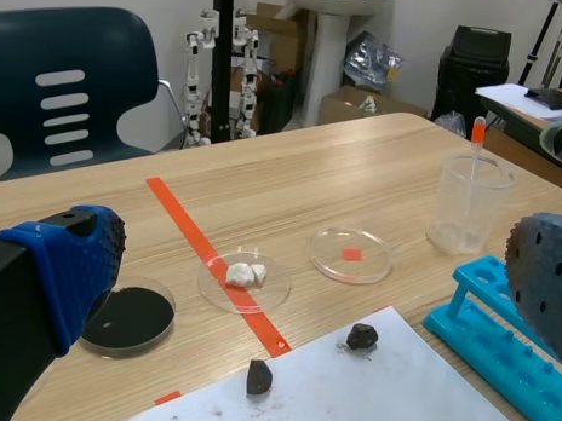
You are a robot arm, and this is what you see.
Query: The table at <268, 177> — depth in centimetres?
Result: It's about 65.1 cm away.
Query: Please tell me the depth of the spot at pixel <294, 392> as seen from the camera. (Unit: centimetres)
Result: I'd estimate 36.8 cm.
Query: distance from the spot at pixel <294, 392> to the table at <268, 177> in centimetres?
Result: roughly 34.0 cm
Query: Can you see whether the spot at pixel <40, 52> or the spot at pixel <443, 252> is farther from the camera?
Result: The spot at pixel <40, 52> is the farther one.
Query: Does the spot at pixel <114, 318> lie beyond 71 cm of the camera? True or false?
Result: False.
